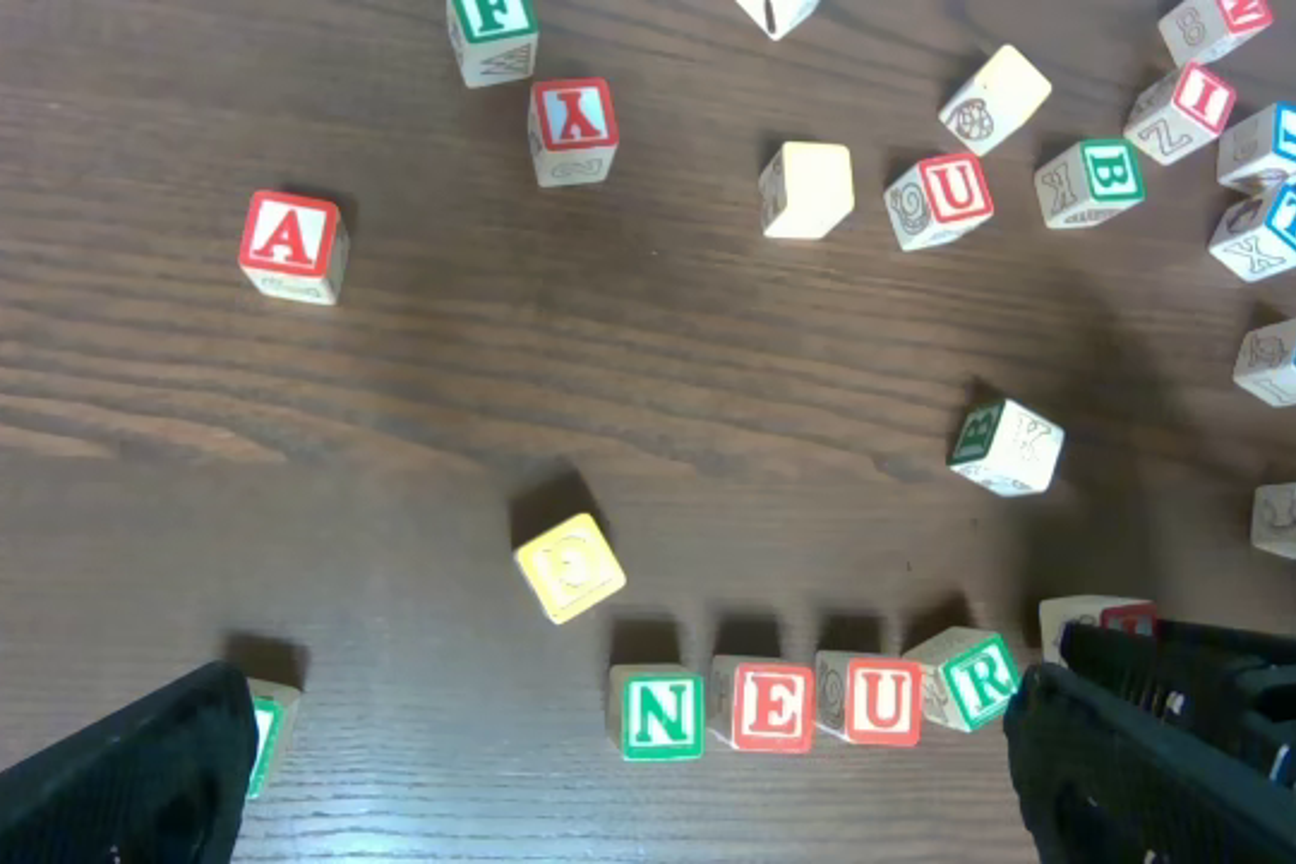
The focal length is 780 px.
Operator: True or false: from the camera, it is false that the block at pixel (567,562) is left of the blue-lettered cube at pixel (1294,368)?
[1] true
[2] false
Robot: 2
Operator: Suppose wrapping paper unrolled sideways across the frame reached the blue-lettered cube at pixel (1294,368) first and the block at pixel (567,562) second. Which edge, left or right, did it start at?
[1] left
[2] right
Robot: 2
